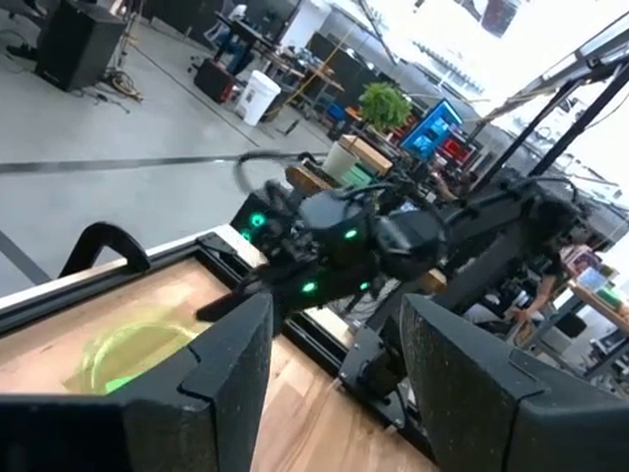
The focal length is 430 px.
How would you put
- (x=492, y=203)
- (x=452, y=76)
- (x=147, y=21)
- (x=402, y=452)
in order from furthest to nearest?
1. (x=147, y=21)
2. (x=452, y=76)
3. (x=402, y=452)
4. (x=492, y=203)

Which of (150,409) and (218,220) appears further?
(218,220)

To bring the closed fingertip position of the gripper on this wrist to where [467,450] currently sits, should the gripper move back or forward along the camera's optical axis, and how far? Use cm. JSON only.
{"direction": "back", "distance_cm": 3.7}

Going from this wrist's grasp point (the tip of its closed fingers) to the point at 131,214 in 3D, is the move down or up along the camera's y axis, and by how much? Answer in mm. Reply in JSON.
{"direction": "up", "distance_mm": 143}

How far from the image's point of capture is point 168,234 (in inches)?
96.52

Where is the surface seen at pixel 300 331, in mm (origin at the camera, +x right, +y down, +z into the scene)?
(-23, 157, 701)

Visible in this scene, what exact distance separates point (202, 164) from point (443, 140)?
1.970 meters

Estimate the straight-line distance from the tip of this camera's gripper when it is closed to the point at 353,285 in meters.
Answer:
0.363

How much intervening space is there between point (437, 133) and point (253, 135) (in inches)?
113.05

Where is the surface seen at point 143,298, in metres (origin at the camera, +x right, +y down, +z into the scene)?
(-0.230, 0.084, 0.562)

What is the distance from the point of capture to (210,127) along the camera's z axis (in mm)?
4560

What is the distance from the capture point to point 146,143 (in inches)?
128.75

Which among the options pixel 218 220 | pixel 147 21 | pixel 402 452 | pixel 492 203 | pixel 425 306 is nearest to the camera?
pixel 425 306

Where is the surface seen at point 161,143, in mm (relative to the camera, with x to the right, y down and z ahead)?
(-1258, -760, 3461)

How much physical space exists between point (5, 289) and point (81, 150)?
1.386 m

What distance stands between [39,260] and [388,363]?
1.640 metres

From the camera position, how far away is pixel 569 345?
3.648 m

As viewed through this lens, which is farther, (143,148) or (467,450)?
(143,148)

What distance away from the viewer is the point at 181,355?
0.069 meters

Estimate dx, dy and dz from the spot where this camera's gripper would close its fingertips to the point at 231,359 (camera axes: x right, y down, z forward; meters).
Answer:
(-0.021, 0.000, -0.042)

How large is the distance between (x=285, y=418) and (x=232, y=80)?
17.466 feet

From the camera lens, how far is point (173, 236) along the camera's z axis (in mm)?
2465

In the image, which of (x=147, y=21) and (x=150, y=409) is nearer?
(x=150, y=409)

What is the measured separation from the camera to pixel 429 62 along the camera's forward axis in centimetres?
498.2

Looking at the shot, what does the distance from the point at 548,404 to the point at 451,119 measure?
3.104 metres

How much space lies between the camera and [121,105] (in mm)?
3583

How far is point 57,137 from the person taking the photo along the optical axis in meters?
2.560
